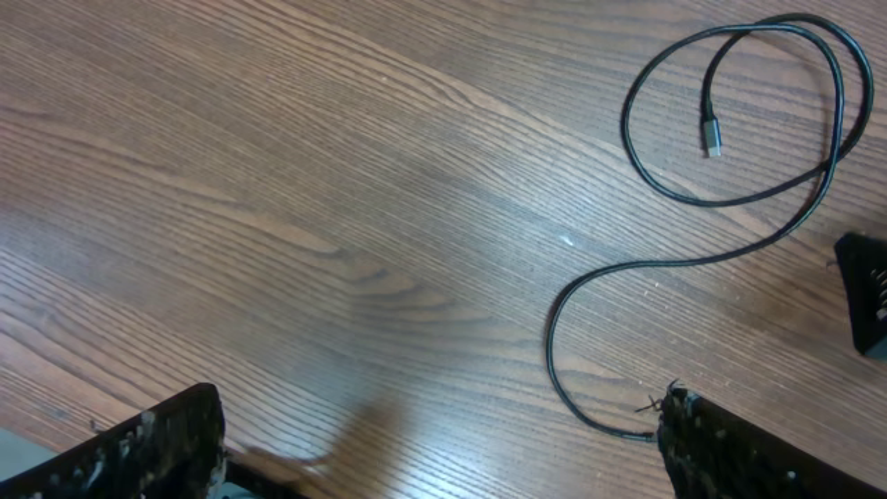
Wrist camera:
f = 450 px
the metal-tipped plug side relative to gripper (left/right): right
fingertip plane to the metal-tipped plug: 283 mm
